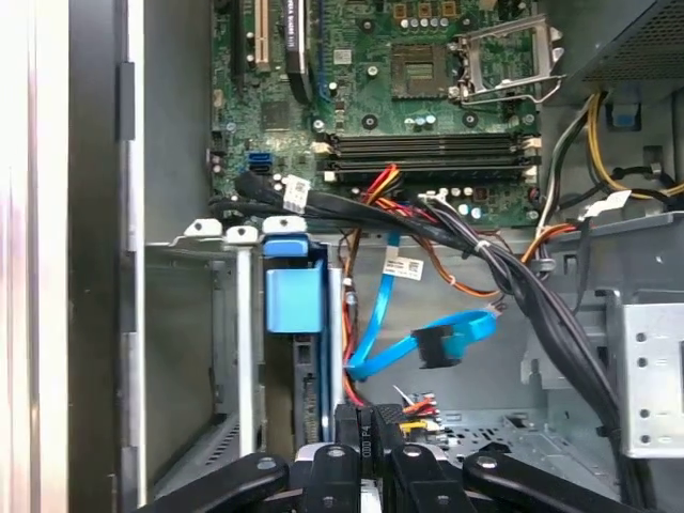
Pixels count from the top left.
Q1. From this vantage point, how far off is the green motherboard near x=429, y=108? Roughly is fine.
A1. 32 cm.

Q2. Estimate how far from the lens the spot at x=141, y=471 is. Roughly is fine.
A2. 17 cm.

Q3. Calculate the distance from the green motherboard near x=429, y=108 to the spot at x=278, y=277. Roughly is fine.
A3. 21 cm.

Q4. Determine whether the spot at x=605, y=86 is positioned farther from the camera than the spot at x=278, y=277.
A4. Yep.

